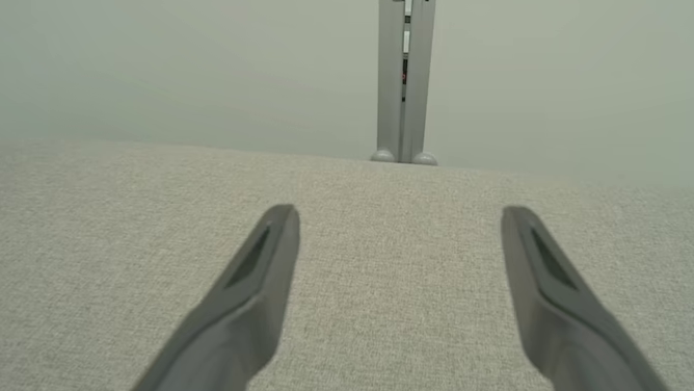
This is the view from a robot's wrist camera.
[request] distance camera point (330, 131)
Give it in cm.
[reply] Looks like 76.5 cm.
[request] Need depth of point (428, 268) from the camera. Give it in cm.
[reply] Roughly 31.2 cm from the viewpoint.
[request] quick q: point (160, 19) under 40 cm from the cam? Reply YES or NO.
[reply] NO
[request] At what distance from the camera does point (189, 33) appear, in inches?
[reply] Depth: 28.6 in.
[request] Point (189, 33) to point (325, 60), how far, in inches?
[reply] Roughly 7.7 in in a straight line.
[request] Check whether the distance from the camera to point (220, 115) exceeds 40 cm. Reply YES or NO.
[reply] YES
